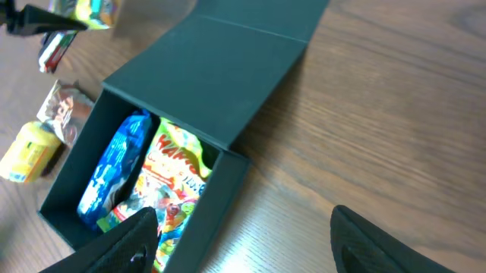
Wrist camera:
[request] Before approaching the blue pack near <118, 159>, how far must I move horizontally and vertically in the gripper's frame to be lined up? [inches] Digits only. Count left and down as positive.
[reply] [6.5, 3.7]
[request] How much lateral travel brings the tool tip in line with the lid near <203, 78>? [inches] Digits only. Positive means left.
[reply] 1.8
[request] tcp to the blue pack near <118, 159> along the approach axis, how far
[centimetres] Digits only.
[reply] 21.2
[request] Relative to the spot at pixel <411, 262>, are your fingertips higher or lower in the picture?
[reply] higher
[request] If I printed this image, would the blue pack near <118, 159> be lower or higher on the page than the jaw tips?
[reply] higher
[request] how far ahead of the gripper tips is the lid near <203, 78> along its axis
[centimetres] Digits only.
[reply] 22.6
